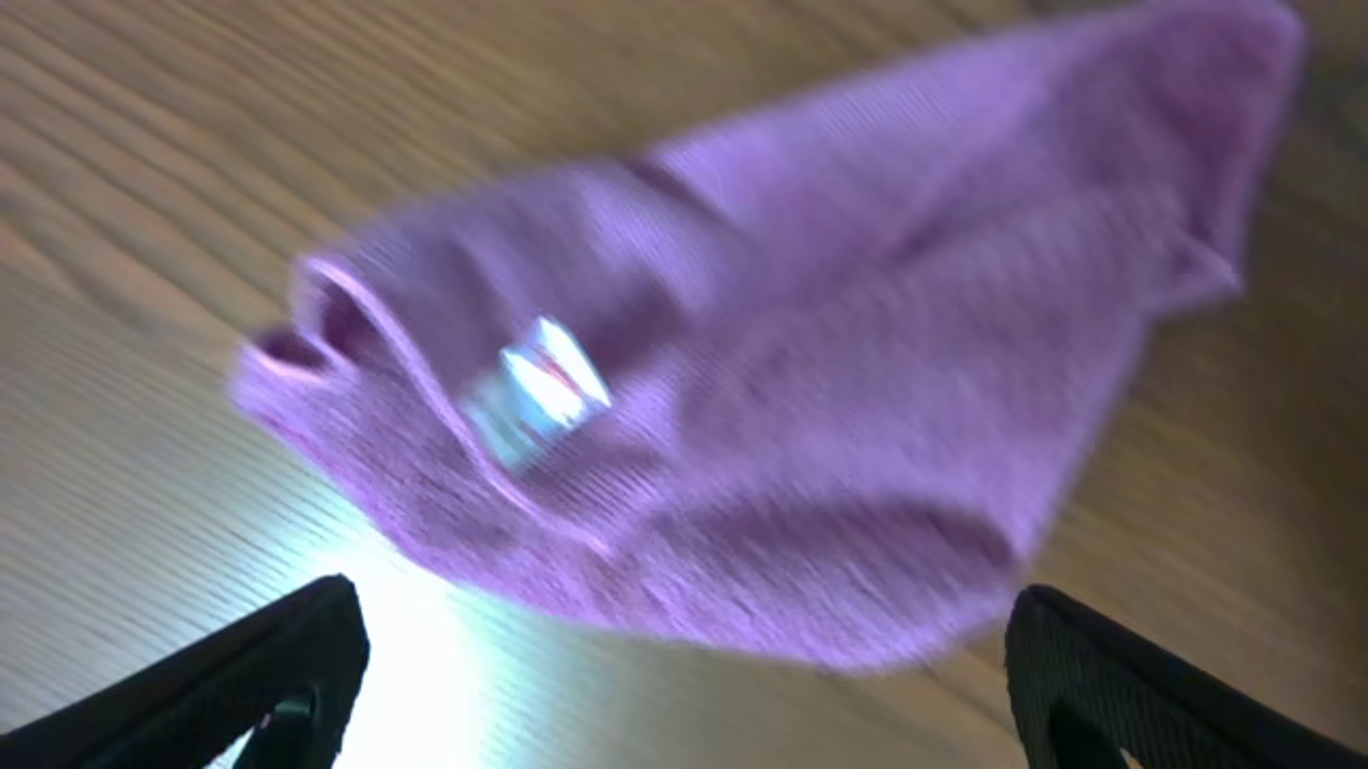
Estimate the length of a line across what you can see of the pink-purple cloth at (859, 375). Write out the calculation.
Real span ≈ 28.0 cm
Endpoints: (374, 519), (1241, 262)
Apparent span = √((1241 − 374)² + (519 − 262)²) = 904 px
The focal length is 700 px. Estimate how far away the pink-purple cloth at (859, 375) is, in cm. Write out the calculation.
Distance = focal length × real span ÷ apparent span = 700 × 28.0 ÷ 904 = 21.7 cm
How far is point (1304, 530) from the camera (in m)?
0.22
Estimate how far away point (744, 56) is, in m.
0.22
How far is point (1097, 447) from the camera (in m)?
0.22
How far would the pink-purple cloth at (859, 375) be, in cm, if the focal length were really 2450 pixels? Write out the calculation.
Distance = focal length × real span ÷ apparent span = 2450 × 28.0 ÷ 904 = 75.9 cm
